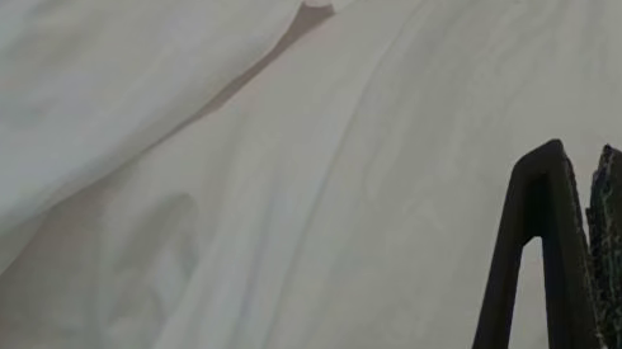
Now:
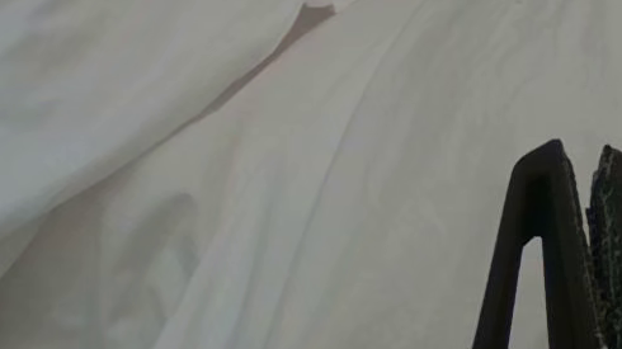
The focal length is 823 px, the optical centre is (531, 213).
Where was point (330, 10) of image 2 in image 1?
[329, 10]
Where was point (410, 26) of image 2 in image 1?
[409, 26]
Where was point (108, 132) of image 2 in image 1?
[107, 131]
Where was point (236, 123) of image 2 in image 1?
[236, 123]
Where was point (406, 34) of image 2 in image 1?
[406, 34]
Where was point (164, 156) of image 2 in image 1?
[163, 156]
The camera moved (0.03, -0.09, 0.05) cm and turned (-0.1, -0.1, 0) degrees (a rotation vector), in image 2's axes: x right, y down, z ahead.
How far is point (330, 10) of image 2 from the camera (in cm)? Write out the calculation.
In image 1: (329, 10)
Lens distortion: small
Corrected for the turn = (329, 10) rotated by (0.1, 0.1, 0) degrees = (330, 9)
Shift in y = 9 - 10 = -1 px, too small to triangulate
Depth by eye: about 45.7 cm
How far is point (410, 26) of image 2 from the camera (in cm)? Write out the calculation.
In image 1: (409, 26)
Lens distortion: small
Corrected for the turn = (409, 26) rotated by (0.1, 0.1, 0) degrees = (410, 25)
Shift in y = 25 - 26 = -1 px, too small to triangulate
Depth by eye: about 41.0 cm
